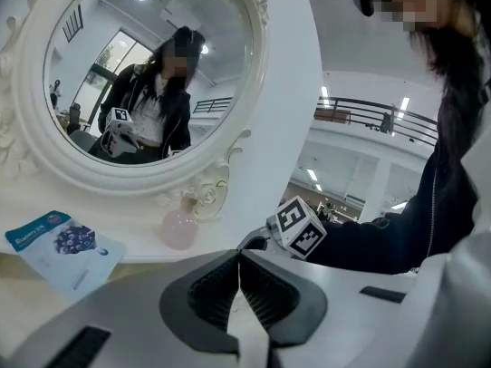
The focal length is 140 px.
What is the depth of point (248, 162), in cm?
48.3
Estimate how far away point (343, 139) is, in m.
2.291
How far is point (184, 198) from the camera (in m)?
0.255
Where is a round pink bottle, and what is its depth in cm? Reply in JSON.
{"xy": [178, 229], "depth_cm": 23.7}
